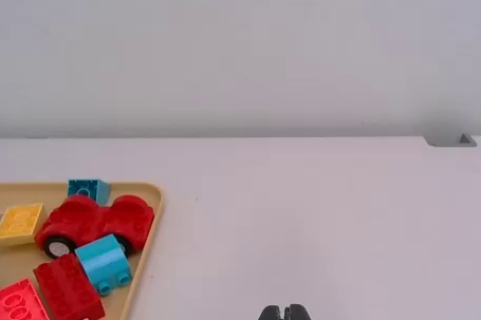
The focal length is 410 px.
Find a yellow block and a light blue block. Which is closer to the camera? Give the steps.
Yellow block: at (21, 222), depth ≈ 37.3 cm
Light blue block: at (104, 260), depth ≈ 32.6 cm
Depths: 32.6 < 37.3
Answer: light blue block
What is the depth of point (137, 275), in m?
0.339
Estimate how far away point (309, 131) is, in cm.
59.7
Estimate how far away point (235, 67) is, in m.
0.547
